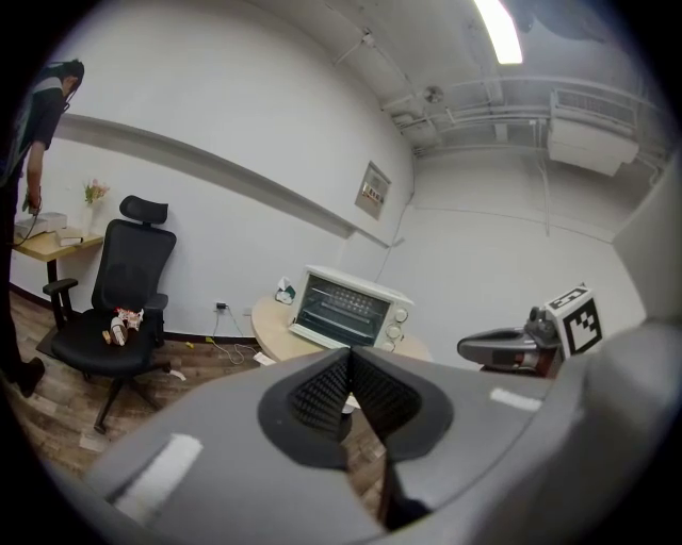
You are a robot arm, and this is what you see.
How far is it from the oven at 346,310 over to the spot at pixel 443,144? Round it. 8 ft
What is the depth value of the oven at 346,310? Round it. 3 ft
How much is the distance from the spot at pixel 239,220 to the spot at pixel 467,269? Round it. 7 ft
